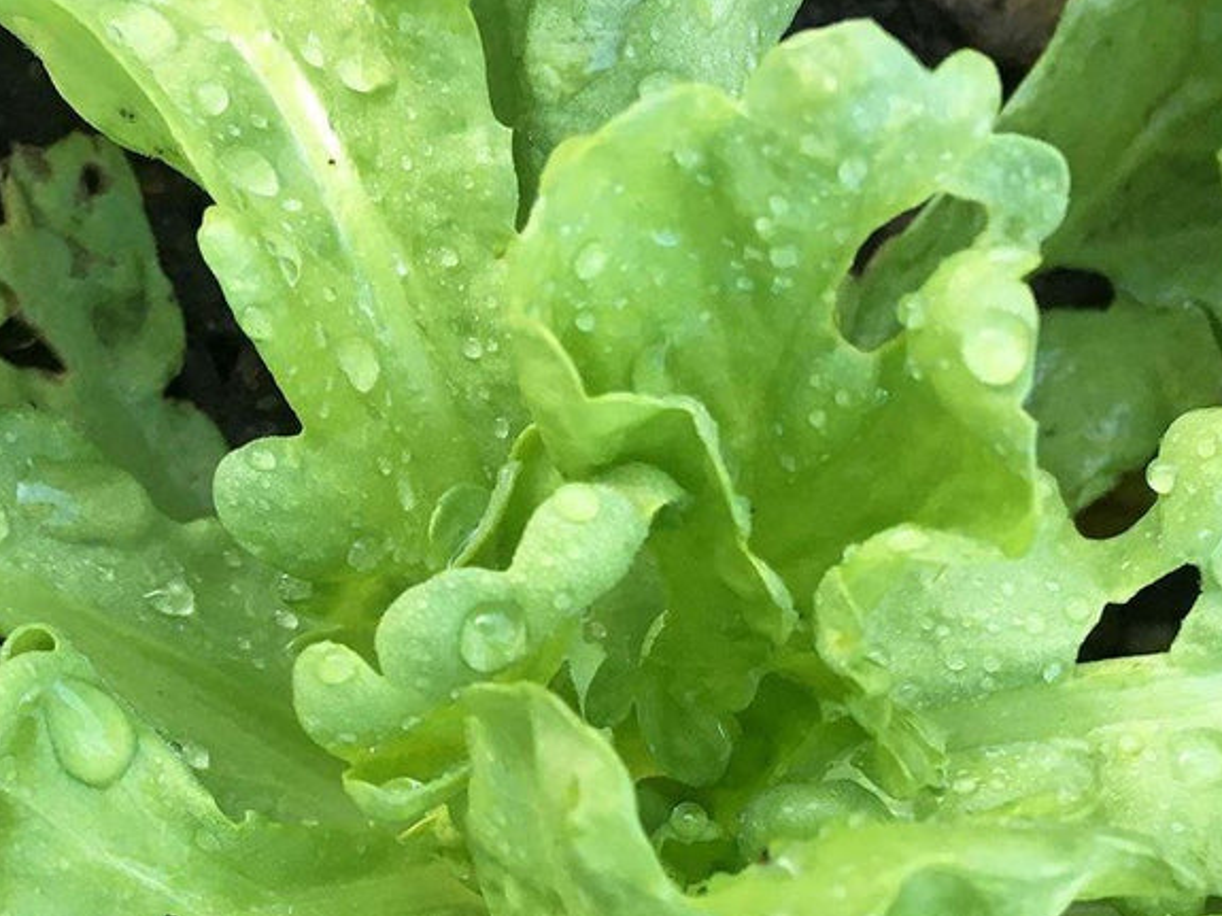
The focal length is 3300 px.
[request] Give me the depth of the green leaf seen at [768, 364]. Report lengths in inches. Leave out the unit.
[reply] 10.7
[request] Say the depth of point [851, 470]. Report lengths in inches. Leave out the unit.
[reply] 10.9
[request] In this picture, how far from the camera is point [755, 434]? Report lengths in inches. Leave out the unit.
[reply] 11.0
